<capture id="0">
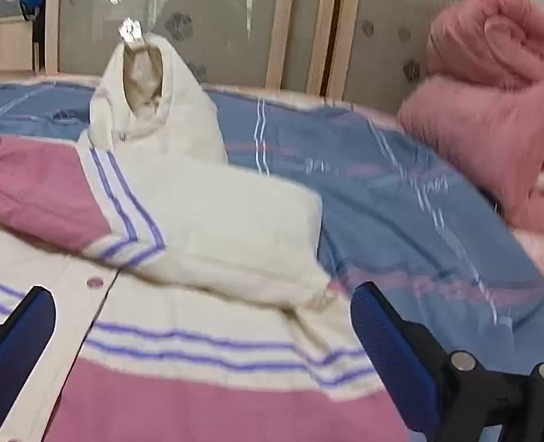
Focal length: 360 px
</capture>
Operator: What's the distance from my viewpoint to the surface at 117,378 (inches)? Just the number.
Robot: 8
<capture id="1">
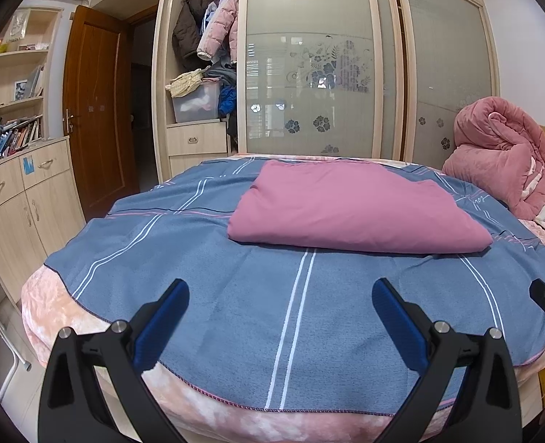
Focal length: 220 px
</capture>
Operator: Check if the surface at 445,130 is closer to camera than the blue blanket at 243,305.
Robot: no
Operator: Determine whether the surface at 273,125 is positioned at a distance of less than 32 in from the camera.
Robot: no
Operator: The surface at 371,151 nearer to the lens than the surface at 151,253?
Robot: no
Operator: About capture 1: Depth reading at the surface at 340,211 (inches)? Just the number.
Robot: 14
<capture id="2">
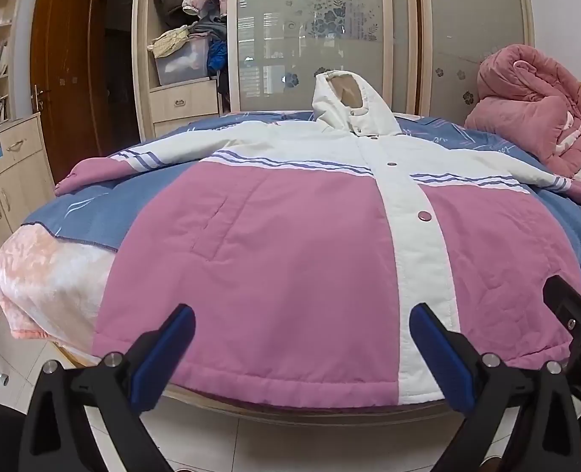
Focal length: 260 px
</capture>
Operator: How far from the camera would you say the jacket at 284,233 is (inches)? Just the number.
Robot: 9
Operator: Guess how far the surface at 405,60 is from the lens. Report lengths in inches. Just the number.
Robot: 41
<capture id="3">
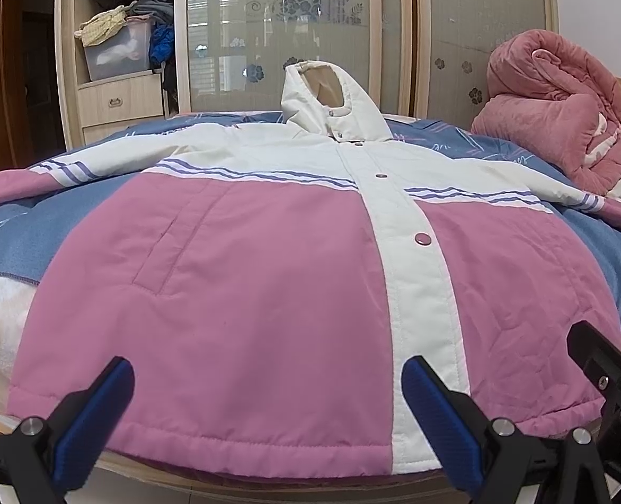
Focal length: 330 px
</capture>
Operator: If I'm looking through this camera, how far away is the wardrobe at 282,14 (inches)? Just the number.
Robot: 40
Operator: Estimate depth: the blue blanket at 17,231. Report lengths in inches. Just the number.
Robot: 9
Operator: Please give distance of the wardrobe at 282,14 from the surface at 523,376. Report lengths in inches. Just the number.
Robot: 53
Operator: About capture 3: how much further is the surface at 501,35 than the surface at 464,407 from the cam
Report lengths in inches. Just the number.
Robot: 40
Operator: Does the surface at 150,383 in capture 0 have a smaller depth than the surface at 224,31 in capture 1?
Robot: yes
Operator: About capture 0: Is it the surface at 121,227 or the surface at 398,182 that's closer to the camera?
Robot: surface at 121,227
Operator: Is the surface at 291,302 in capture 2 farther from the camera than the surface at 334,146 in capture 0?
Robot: no
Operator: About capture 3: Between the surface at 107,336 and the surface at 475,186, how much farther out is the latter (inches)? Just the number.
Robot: 10
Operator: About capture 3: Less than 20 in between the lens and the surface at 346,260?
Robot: yes
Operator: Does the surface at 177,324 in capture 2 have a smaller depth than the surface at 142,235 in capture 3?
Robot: yes
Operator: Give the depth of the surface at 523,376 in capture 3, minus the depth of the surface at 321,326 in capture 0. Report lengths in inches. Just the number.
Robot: -3
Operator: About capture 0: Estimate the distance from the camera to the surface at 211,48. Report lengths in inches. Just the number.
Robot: 41
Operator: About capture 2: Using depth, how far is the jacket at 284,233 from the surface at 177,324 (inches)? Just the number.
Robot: 5
